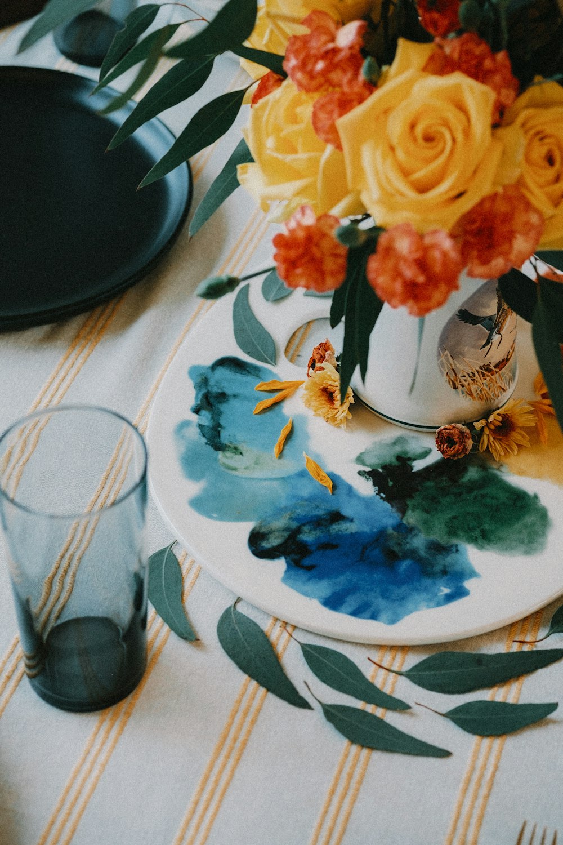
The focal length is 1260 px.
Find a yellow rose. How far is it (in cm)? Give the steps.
Position in the image: (421, 149)
Edges: (367, 209), (480, 83)
Apparent span = √((480 − 367)² + (209 − 83)²) = 169 px
Actual span ≈ 9.3 cm
Depth = focal length × actual span / apparent span = 1260 × 9.3 / 169 = 69.3 cm
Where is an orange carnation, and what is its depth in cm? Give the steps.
Position in the image: (414, 268)
Edges: (367, 265), (460, 272)
Apparent span = √((460 − 367)² + (272 − 265)²) = 93 px
Actual span ≈ 5.0 cm
Depth = focal length × actual span / apparent span = 1260 × 5.0 / 93 = 67.7 cm
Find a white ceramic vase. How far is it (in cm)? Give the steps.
Position in the image: (441, 360)
Edges: (365, 404), (515, 318)
Apparent span = √((515 − 365)² + (404 − 318)²) = 173 px
Actual span ≈ 12.1 cm
Depth = focal length × actual span / apparent span = 1260 × 12.1 / 173 = 88.1 cm
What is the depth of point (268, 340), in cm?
99.3
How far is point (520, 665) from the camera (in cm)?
80.5
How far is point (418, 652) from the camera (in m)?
0.814
